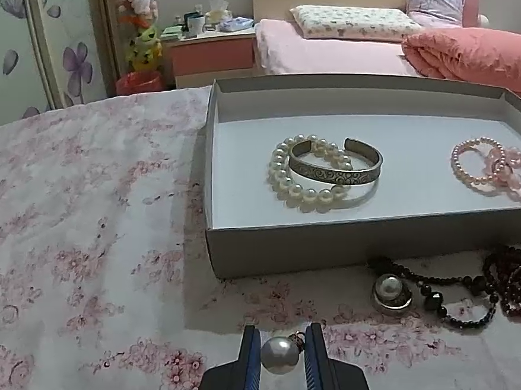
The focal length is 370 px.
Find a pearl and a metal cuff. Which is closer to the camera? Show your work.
Pearl: at (278, 352), depth ≈ 11.6 cm
Metal cuff: at (354, 147), depth ≈ 27.0 cm
Depths: 11.6 < 27.0
Closer: pearl
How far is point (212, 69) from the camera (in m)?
1.764
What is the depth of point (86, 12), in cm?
142.6
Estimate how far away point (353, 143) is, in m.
0.269
